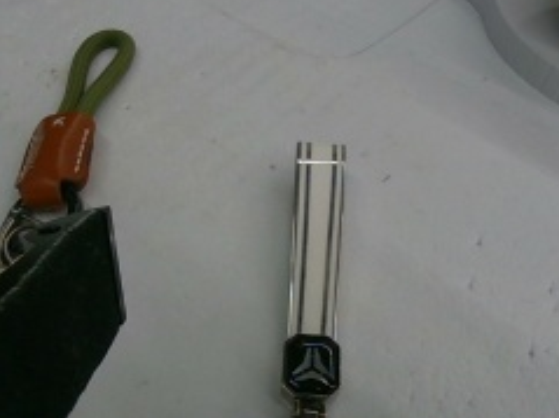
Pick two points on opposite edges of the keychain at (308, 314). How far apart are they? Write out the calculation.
True size ≈ 1.4 cm
Edges: (288, 313), (335, 316)
Size in pixels = √((335 − 288)² + (316 − 313)²) = 47 px
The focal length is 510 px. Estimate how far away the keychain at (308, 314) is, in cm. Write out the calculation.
Depth = focal length × true size ÷ size in pixels = 510 × 1.4 ÷ 47 = 15.2 cm
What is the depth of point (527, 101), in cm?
23.8
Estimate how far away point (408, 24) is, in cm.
27.1
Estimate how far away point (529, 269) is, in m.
0.18
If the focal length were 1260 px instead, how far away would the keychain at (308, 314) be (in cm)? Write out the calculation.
Depth = focal length × true size ÷ size in pixels = 1260 × 1.4 ÷ 47 = 37.5 cm
